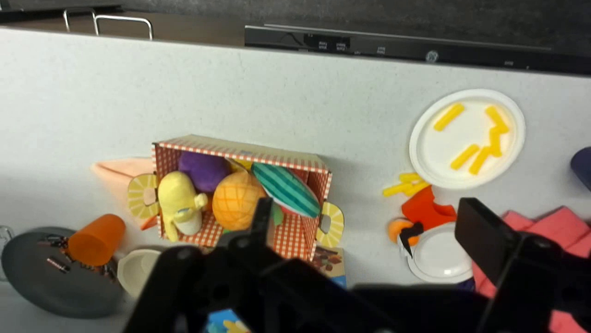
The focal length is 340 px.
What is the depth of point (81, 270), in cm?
75.0
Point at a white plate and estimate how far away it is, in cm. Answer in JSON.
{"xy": [437, 146], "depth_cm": 56.5}
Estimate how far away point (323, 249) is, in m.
0.678
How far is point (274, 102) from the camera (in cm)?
55.8
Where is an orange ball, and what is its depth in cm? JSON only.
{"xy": [238, 192], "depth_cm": 49.6}
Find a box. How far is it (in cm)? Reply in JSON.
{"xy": [294, 238], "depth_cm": 60.8}
